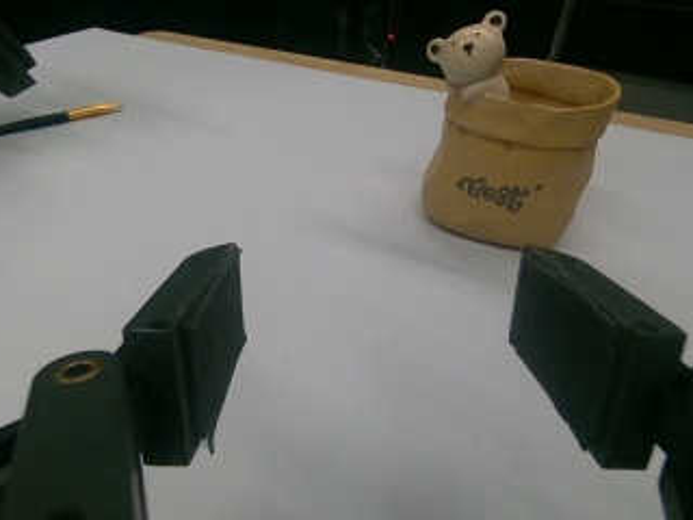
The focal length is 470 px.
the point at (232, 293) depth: 9.3 centimeters.
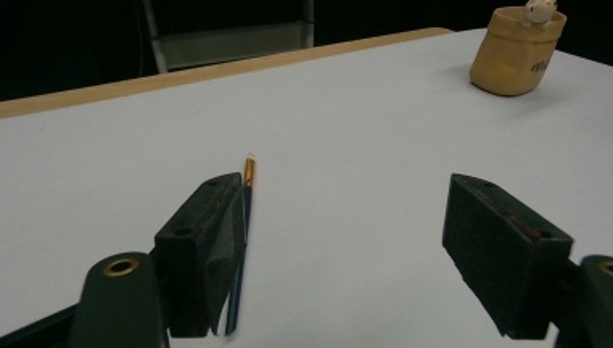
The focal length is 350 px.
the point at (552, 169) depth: 28.5 centimeters.
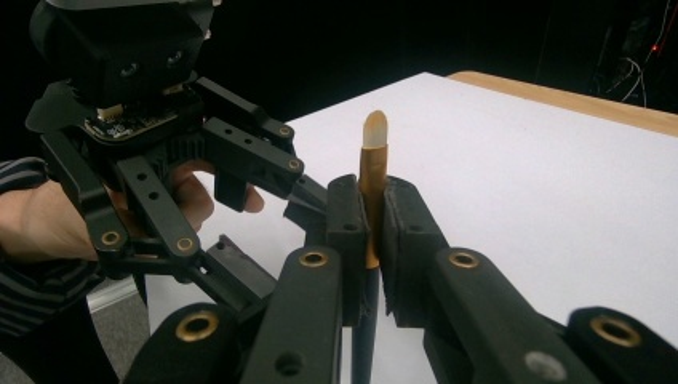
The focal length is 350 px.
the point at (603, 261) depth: 23.5 centimeters.
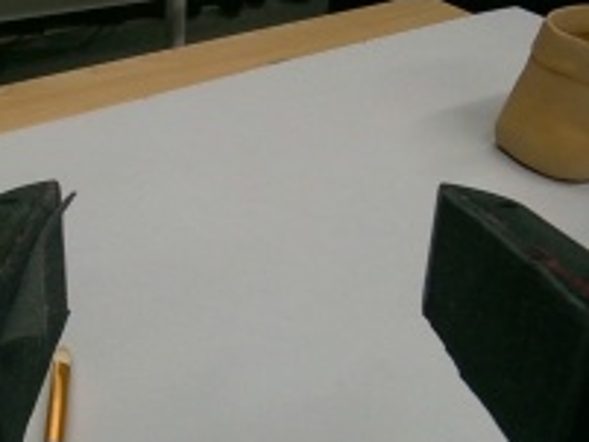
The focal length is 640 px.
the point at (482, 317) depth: 9.4 centimeters.
